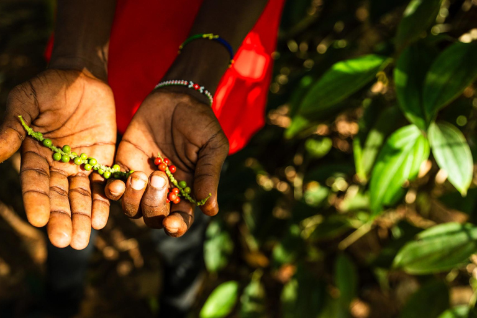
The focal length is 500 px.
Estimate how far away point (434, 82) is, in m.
0.48
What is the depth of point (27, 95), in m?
0.47
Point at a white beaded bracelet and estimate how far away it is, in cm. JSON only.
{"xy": [188, 85], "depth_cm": 52.6}
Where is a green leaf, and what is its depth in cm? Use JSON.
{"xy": [397, 166], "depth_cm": 51.4}
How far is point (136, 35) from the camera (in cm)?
55.9
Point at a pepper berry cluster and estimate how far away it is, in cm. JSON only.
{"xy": [115, 168], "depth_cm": 49.0}
